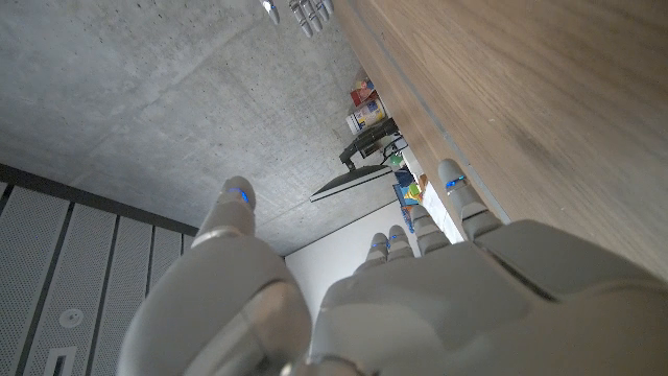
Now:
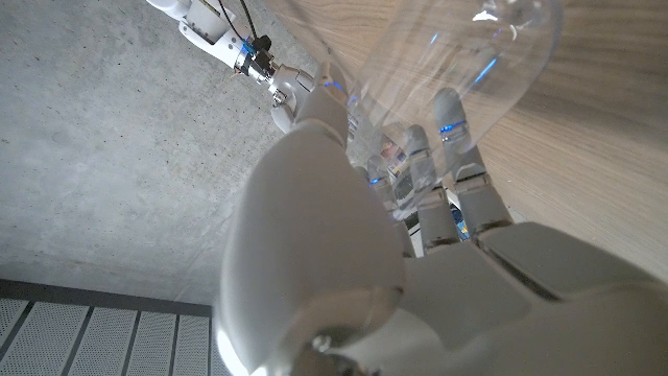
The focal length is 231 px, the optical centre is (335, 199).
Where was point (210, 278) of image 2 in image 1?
[122, 171]
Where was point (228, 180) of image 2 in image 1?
[155, 51]
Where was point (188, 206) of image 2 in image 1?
[92, 67]
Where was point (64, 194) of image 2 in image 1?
out of view
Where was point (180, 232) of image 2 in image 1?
[77, 100]
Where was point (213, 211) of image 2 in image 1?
[131, 88]
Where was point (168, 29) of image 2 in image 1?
out of view
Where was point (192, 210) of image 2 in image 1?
[98, 75]
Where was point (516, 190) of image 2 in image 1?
[493, 136]
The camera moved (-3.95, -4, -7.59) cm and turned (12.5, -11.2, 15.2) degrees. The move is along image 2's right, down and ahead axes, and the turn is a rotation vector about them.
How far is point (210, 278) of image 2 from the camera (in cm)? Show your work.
In image 1: (122, 171)
Lens distortion: small, but non-square pixels can throw off triangulation
Depth ≈ 140.8 cm
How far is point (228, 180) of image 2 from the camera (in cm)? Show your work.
In image 1: (155, 51)
Lens distortion: small, but non-square pixels can throw off triangulation
Depth ≈ 111.1 cm
